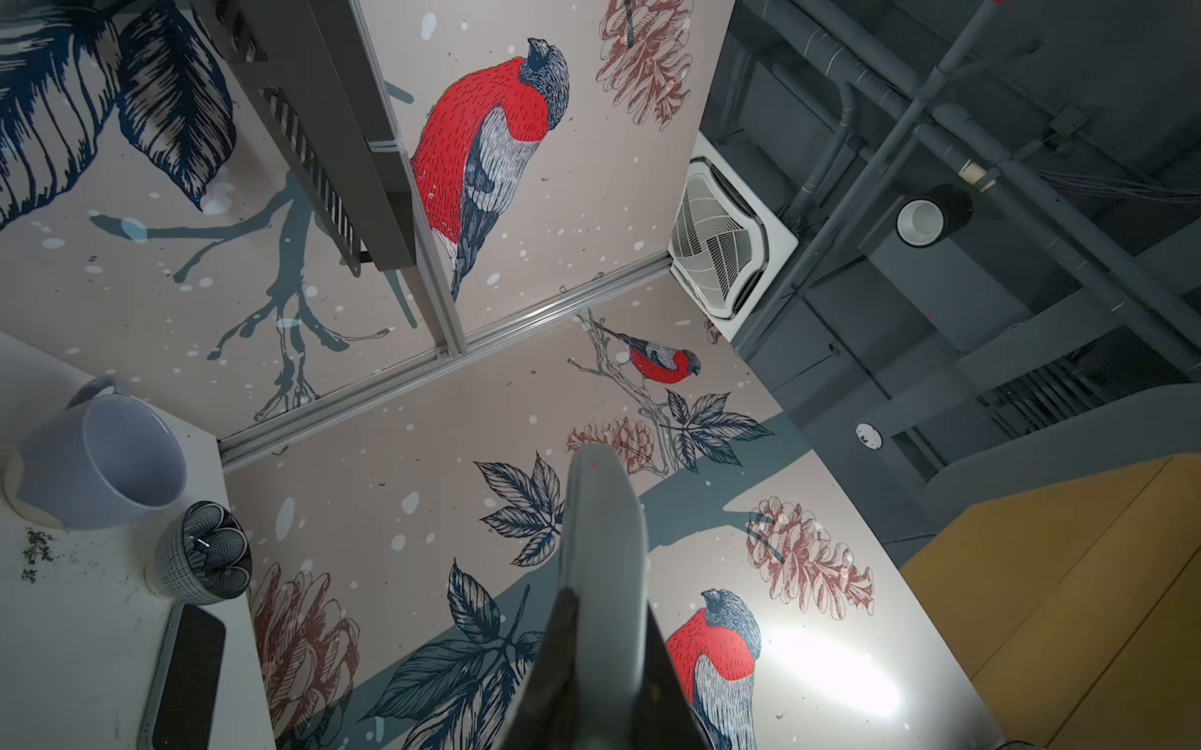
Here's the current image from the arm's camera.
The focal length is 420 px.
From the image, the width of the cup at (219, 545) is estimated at 10.9 cm.
